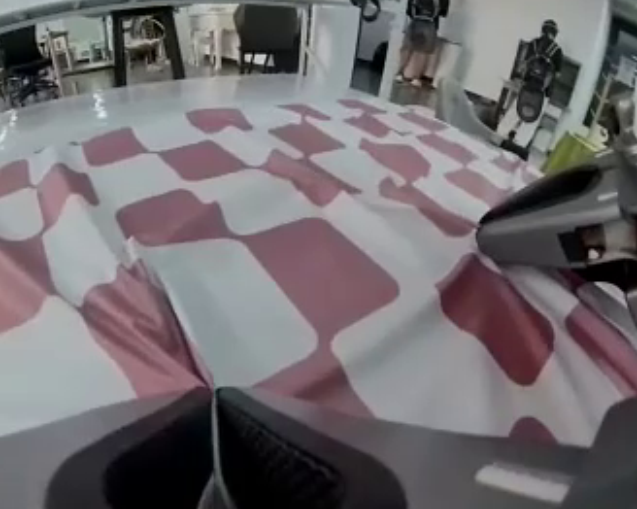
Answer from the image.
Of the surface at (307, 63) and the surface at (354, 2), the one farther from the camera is the surface at (307, 63).
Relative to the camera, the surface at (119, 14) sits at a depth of 1.0 m.
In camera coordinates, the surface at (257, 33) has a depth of 1.6 m.
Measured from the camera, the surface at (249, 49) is 1.7 m away.
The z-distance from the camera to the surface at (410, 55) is 4.0 m.
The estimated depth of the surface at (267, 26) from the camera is 1.6 m.
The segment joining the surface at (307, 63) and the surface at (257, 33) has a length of 0.5 m.
